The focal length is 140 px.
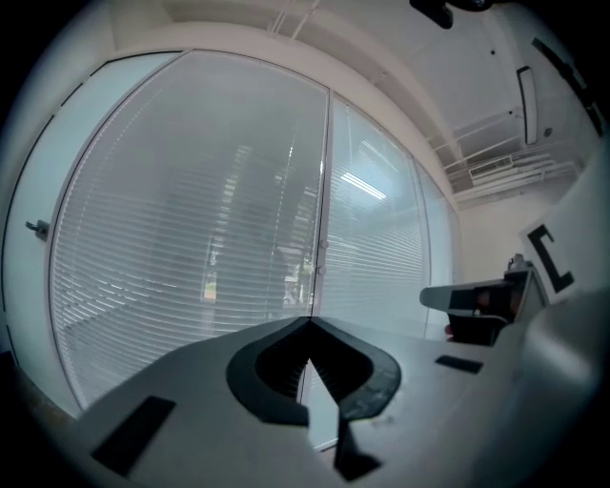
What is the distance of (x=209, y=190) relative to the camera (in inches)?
17.26

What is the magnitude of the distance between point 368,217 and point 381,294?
1.478ft

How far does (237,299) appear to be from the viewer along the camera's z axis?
437 millimetres

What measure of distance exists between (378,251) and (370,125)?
45.41 inches

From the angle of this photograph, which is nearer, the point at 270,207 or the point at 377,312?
the point at 270,207

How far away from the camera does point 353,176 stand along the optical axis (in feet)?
2.506

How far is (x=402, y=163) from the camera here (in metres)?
1.163

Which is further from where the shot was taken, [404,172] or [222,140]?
[404,172]

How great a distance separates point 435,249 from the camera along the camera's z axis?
4.074 feet

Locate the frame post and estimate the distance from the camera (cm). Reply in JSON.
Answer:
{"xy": [323, 192], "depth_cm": 63.1}

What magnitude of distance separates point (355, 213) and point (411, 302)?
2.681 ft

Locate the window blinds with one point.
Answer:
(192, 239)

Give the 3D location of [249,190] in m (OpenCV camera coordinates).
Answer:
(-0.213, -0.203, 0.502)

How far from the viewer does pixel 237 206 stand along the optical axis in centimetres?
47.9

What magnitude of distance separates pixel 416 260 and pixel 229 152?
1.393 m

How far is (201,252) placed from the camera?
1.338 feet

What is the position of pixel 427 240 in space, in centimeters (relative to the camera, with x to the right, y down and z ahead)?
(118.4, -3.3, 115.8)

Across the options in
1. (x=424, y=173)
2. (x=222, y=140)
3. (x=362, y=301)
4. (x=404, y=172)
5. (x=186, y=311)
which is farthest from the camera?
(x=424, y=173)

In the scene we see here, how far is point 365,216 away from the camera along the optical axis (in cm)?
76.1
